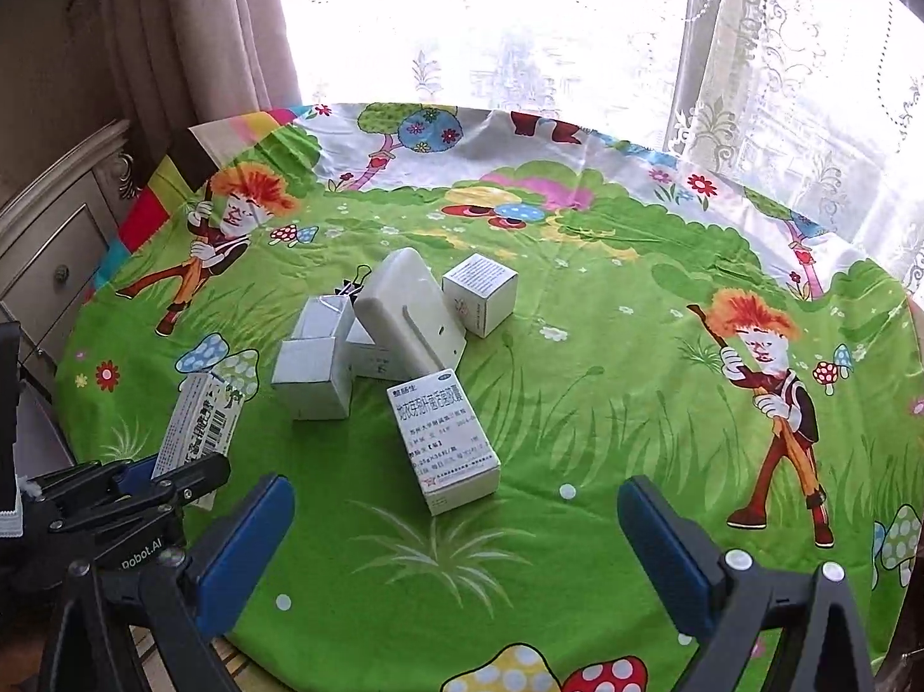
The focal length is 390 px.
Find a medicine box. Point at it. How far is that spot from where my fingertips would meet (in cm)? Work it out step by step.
Where the fingertips would meet: pixel (460, 467), depth ≈ 12.9 cm
Medicine box: pixel (455, 463), depth ≈ 18.7 cm
Ahead = object depth − fingertip depth = 18.7 − 12.9 = 5.8 cm
Right of the fingertips ≈ -0.2 cm
Down from the fingertips ≈ 1.4 cm
Total distance = √(ahead² + right² + down²) = √(5.8² + (-0.2)² + 1.4²) = 6.0 cm
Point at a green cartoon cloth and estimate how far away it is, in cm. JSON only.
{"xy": [466, 635], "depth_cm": 16.6}
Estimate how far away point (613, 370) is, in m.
0.27
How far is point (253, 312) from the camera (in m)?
0.32
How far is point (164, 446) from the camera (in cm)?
16.5
